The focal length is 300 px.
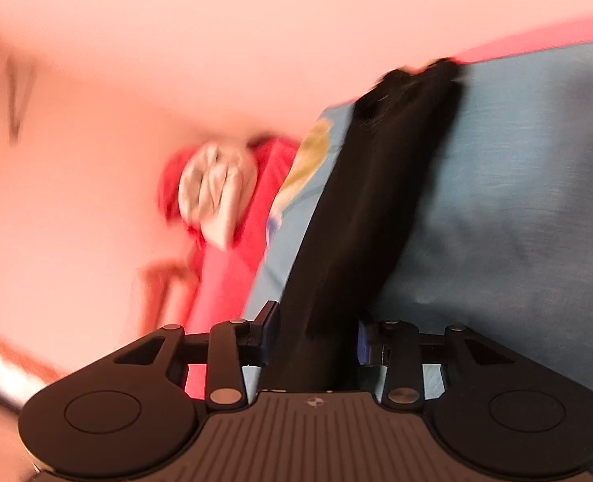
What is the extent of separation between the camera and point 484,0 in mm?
134

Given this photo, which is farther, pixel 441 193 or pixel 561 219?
pixel 441 193

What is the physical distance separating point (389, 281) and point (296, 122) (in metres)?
0.544

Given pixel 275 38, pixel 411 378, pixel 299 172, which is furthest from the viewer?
pixel 275 38

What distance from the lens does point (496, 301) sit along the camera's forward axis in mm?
91

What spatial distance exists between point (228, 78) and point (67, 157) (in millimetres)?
1092

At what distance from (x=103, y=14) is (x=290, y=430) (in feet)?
2.287

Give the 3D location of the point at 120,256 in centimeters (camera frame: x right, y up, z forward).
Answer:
(-82.5, -7.6, 124.5)

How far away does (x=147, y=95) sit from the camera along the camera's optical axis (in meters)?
0.924

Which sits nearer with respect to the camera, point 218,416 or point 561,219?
point 218,416

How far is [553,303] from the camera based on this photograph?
0.071m

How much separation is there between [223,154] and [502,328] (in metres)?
0.681

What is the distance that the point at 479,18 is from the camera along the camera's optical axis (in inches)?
6.05

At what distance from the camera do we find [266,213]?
0.731m

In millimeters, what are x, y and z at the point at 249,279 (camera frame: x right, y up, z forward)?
(-115, -94, 740)

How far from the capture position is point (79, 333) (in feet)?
3.996

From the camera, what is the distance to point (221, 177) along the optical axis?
2.241 ft

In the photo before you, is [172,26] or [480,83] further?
[172,26]

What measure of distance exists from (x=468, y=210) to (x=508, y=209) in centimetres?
1.9

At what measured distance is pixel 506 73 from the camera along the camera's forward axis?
0.110 m

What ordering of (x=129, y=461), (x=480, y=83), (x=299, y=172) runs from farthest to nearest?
(x=299, y=172)
(x=480, y=83)
(x=129, y=461)

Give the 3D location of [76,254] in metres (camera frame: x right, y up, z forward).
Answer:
(-1.051, -0.071, 1.168)

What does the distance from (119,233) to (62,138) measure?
1.818 ft
